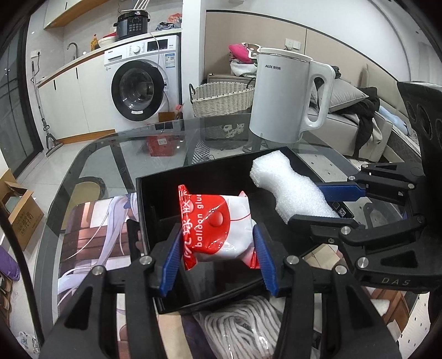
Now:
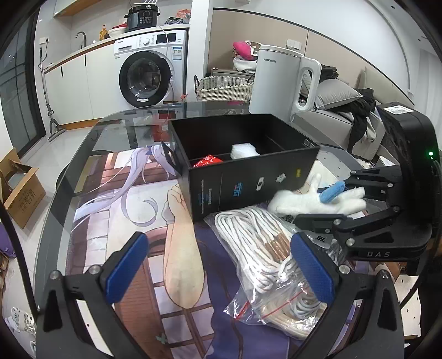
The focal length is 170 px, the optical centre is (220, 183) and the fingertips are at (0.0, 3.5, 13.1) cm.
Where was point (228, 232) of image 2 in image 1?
[220, 344]
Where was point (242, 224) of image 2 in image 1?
[237, 334]
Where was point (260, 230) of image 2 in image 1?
[259, 340]
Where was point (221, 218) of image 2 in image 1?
[213, 322]
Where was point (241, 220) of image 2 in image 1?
[237, 327]
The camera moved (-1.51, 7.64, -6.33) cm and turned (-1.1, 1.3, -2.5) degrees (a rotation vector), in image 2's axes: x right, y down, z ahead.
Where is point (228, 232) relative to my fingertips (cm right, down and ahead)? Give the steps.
Match in image 1: (220, 344)
Lens distortion: too large to triangulate
Depth ≈ 15.0 cm
Right of the camera ≈ 0.8 cm
Down from the camera ≈ 4.5 cm
Offset = (right, down, depth) - fingertips = (0.8, 4.5, 15.0) - (0.0, 3.5, 13.1) = (0.8, 1.0, 1.9) cm
Between the fingers? no
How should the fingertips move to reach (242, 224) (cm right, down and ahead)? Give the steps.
Match in image 1: (237, 334)
Lens distortion: too large to triangulate
Depth ≈ 15.4 cm
Right of the camera = (x - centre x) × depth / focal length = (242 - 220) × 15.4 / 170 = 2.0 cm
Down from the camera = (y - centre y) × depth / focal length = (224 - 183) × 15.4 / 170 = 3.7 cm
Offset = (right, down, depth) - fingertips = (2.0, 3.7, 15.4) - (0.0, 3.5, 13.1) = (2.0, 0.2, 2.3) cm
Between the fingers? no
